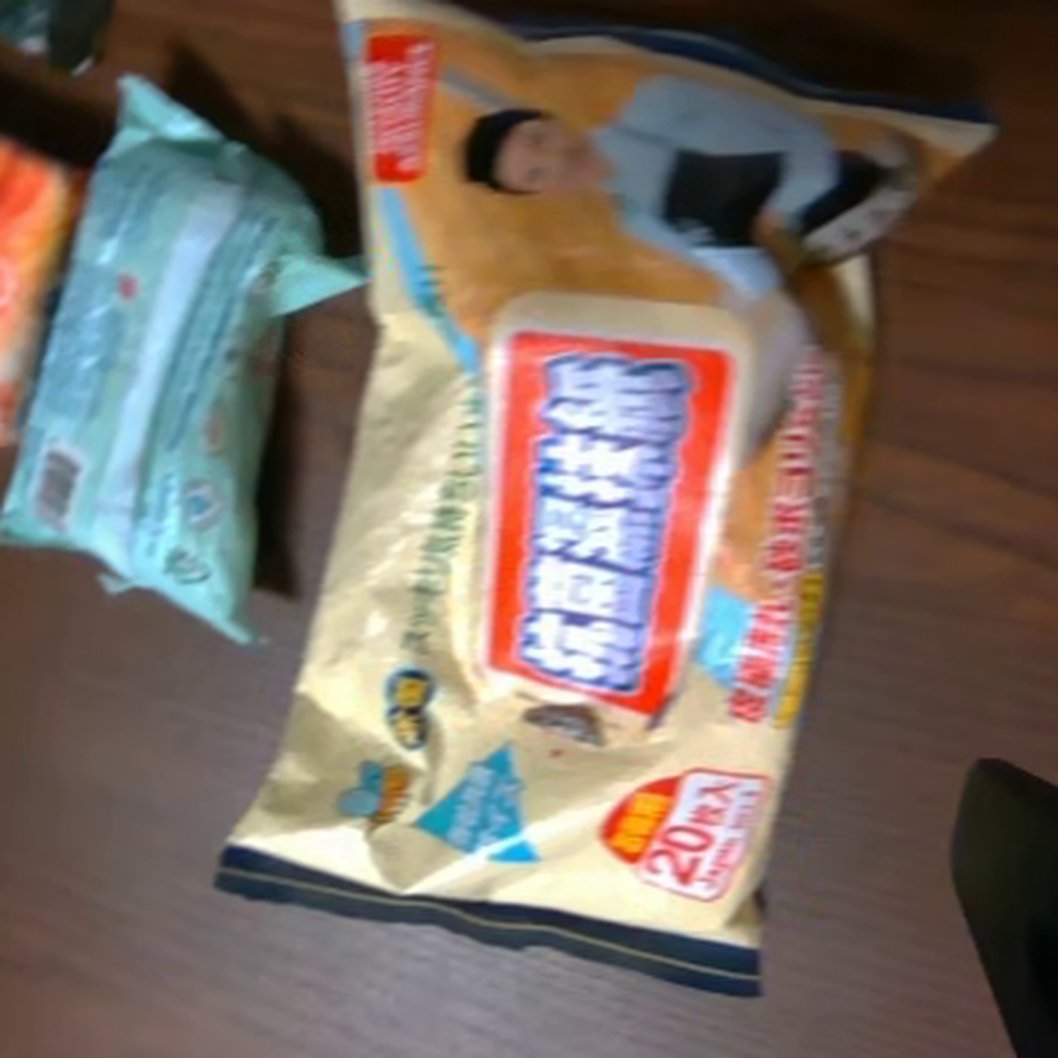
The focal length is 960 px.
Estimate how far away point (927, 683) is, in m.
0.228
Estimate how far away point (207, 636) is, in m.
0.271
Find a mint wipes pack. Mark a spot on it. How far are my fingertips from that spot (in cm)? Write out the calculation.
Where the fingertips would meet: pixel (435, 875), depth ≈ 9.5 cm
Mint wipes pack: pixel (195, 263), depth ≈ 21.7 cm
Ahead = object depth − fingertip depth = 21.7 − 9.5 = 12.2 cm
Right of the fingertips ≈ -5.5 cm
Down from the fingertips ≈ -9.5 cm
Total distance = √(ahead² + right² + down²) = √(12.2² + (-5.5)² + (-9.5)²) = 16.4 cm
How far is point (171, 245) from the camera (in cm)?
21.9
